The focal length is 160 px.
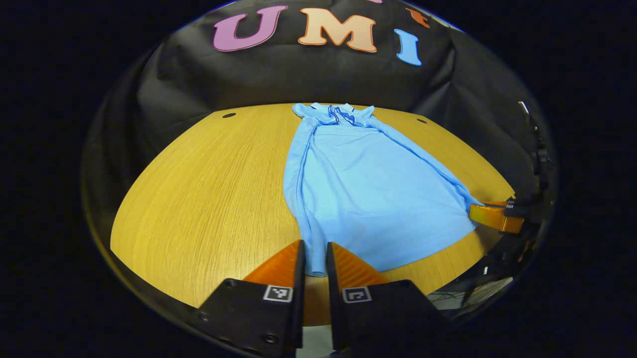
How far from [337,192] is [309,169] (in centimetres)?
6.2

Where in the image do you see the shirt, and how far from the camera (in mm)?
(363, 199), 196 mm

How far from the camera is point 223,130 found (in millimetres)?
365

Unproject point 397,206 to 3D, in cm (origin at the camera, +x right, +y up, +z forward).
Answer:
(10.4, -3.6, 18.7)

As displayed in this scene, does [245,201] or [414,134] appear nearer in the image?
[245,201]

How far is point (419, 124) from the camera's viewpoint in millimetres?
526

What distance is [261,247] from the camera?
0.142m

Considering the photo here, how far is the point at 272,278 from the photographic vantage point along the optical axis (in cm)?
7.9

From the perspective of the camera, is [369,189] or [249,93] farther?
[249,93]

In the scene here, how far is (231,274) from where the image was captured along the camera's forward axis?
11.3cm

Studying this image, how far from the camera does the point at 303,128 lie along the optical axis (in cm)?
34.1

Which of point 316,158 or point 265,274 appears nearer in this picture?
point 265,274

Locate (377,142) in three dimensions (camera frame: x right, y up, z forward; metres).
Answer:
(0.130, 0.098, 0.319)

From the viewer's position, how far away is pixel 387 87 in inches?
21.78

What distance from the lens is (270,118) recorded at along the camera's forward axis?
0.431 m

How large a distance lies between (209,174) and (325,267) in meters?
0.236

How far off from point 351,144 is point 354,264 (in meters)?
0.259

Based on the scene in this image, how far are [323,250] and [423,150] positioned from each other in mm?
329

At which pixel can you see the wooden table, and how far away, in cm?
(199,209), 16.7 cm
